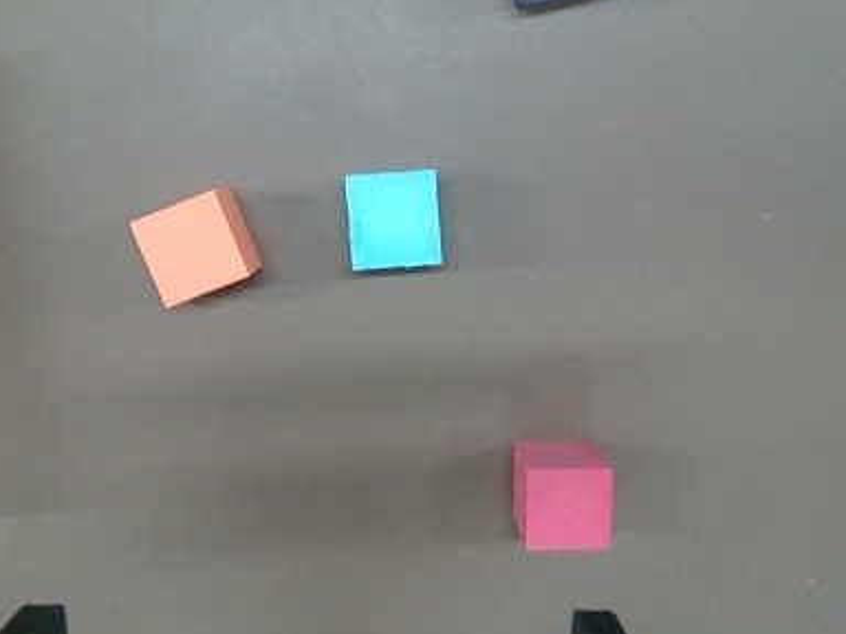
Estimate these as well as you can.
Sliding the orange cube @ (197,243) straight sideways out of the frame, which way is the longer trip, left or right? right
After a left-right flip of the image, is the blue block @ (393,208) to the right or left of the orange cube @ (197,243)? left
